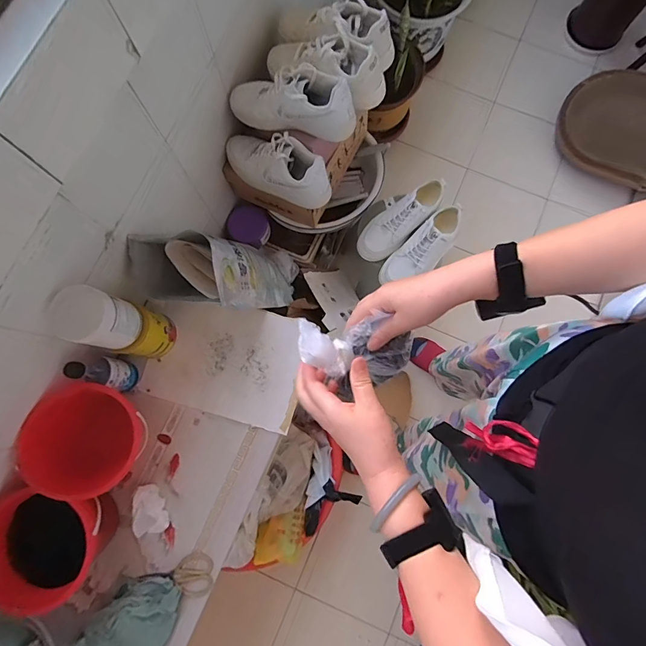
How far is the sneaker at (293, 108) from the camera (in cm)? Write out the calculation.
Opposite edges: (229, 95), (356, 116)
Physical span parallel to the image plane ≈ 27.0 cm
Apparent span = √((356 − 229)² + (116 − 95)²) = 129 px
Focal length ≈ 390 px
Distance = focal length × physical span ÷ apparent span = 390 × 27.0 ÷ 129 = 81.6 cm
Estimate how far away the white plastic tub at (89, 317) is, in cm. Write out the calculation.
Opposite edges: (48, 307), (141, 328)
Physical span parallel to the image plane ≈ 15.9 cm
Apparent span = √((141 − 48)² + (328 − 307)²) = 95 px
Distance = focal length × physical span ÷ apparent span = 390 × 15.9 ÷ 95 = 65.3 cm
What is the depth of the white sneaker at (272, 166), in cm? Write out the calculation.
Opposite edges: (225, 147), (332, 190)
Physical span parallel to the image plane ≈ 26.5 cm
Apparent span = √((332 − 225)² + (190 − 147)²) = 115 px
Distance = focal length × physical span ÷ apparent span = 390 × 26.5 ÷ 115 = 89.9 cm
